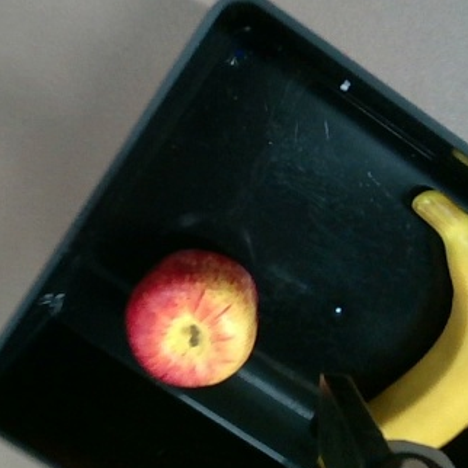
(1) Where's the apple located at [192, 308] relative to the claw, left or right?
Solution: right
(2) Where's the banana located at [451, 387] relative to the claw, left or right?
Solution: right
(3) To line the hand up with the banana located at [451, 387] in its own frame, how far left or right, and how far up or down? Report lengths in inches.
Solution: 6.2 inches right and 2.4 inches down
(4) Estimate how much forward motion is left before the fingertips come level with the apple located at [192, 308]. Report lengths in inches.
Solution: 4.8 inches
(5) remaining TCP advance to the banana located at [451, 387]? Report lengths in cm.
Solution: 14.4 centimeters
